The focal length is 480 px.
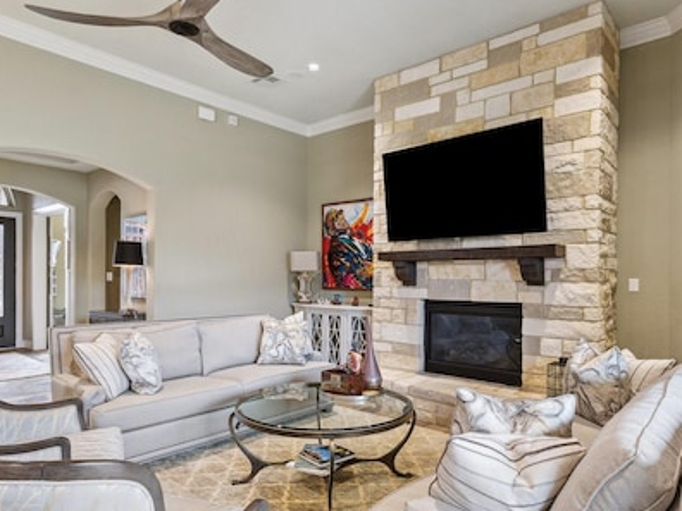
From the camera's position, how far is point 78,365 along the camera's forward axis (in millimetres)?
3249

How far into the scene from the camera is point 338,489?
2.73 m

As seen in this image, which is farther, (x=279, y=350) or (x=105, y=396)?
(x=279, y=350)

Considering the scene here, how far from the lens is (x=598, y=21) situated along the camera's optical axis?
364cm

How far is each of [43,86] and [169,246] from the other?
1751mm

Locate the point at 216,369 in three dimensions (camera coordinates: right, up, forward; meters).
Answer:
(-1.05, -0.96, 3.98)

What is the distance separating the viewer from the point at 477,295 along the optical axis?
4.25 meters

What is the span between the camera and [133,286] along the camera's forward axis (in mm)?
6460

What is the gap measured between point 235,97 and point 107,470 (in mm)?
5110

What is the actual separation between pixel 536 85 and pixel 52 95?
4.03m

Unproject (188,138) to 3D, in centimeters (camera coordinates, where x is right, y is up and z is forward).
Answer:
(-162, 123, 511)

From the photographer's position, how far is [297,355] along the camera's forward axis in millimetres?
4236

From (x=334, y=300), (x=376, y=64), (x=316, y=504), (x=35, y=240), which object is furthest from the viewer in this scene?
(x=35, y=240)

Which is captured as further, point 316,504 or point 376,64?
point 376,64

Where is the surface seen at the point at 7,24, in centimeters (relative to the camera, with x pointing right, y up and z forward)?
(-264, 182, 383)

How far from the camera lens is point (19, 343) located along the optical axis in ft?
25.9

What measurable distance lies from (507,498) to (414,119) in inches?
156

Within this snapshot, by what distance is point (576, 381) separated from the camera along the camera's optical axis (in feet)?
9.04

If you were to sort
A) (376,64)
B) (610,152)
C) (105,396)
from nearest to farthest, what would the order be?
(105,396)
(610,152)
(376,64)

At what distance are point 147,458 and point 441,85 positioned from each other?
3.92 metres

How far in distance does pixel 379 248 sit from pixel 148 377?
101 inches

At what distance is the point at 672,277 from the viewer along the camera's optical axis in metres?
3.77

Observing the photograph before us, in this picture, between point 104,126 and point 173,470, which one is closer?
point 173,470
